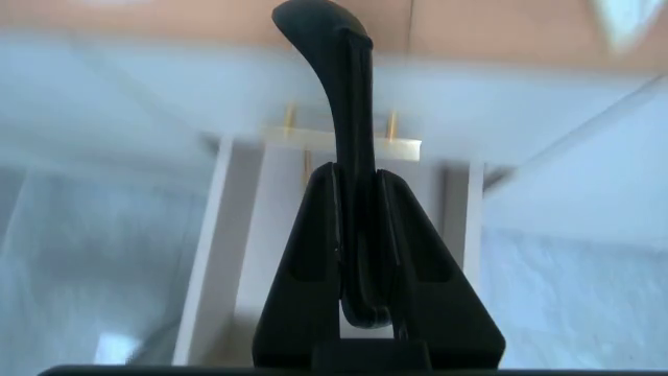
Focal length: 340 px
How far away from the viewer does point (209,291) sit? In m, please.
About 0.479 m.
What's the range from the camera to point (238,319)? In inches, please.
About 21.7 in.
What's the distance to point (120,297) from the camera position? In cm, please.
About 96.4 cm.
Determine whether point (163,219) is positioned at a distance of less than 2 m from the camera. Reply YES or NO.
YES
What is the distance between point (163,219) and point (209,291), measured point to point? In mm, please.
About 610 mm.
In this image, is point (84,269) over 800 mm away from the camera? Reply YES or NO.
YES
